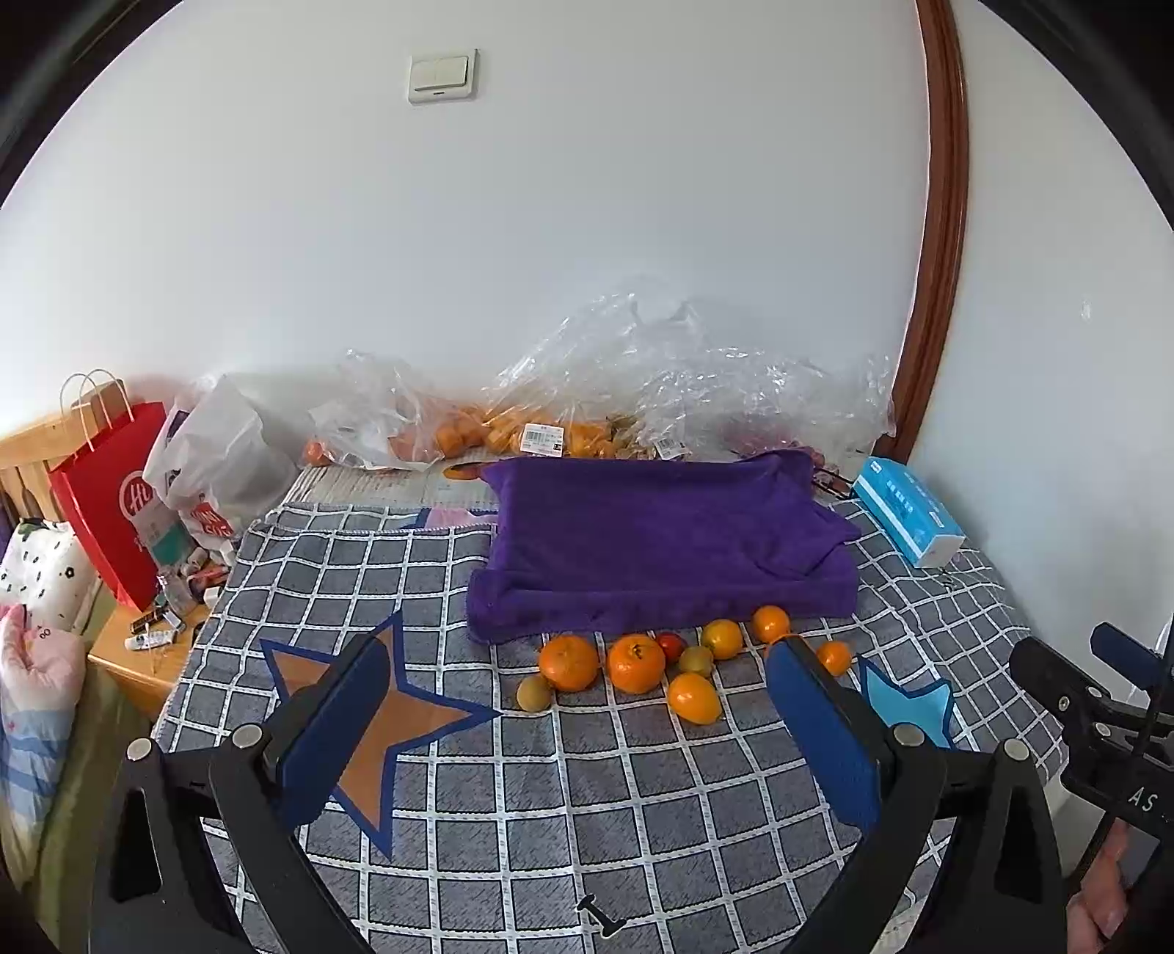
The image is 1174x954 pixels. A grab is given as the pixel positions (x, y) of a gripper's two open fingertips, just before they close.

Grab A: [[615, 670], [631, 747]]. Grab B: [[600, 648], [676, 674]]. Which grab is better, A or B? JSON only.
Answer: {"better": "B", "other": "finger_hits_object"}

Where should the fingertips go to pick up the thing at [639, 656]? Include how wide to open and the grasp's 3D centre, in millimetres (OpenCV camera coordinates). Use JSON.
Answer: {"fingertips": [[623, 634], [643, 711]], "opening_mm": 68, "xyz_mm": [39, 116, 309]}

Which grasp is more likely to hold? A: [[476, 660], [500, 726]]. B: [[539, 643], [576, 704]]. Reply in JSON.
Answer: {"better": "B", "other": "misses"}

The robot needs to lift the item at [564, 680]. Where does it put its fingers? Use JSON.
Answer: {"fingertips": [[543, 639], [578, 706]]}

